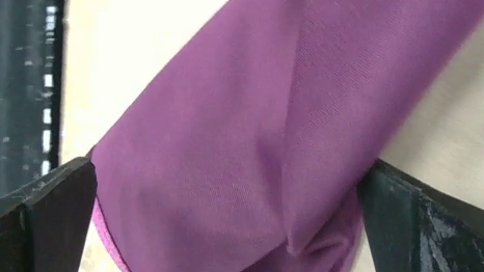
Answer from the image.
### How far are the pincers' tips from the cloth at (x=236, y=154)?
8 mm

